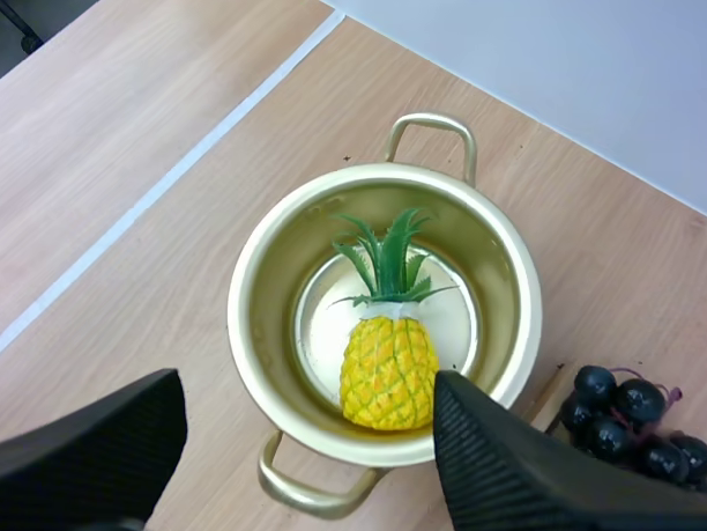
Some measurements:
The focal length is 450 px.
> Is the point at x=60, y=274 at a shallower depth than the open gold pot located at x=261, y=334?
no
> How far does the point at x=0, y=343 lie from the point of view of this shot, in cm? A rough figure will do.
33 centimeters
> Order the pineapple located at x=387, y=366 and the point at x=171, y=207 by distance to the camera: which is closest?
the pineapple located at x=387, y=366
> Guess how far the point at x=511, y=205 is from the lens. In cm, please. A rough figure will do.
32 centimeters
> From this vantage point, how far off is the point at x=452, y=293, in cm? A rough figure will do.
29 centimeters
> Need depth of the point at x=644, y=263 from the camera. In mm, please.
297 millimeters
